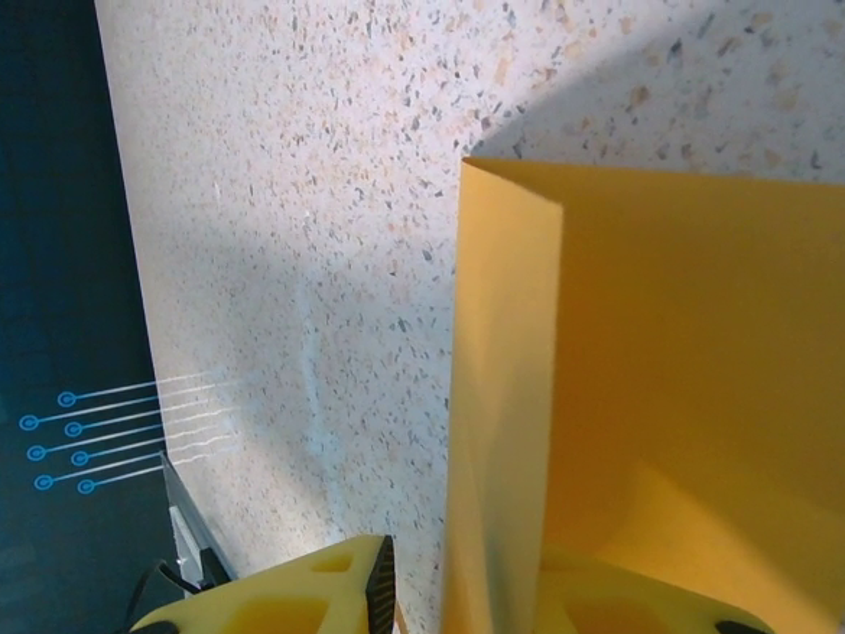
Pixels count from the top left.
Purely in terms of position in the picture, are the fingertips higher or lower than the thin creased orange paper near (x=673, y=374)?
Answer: lower
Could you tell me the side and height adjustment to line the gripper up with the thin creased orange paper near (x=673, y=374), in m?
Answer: 0.041 to the right and 0.024 up
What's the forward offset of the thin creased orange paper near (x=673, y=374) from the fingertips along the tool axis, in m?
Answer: 0.020
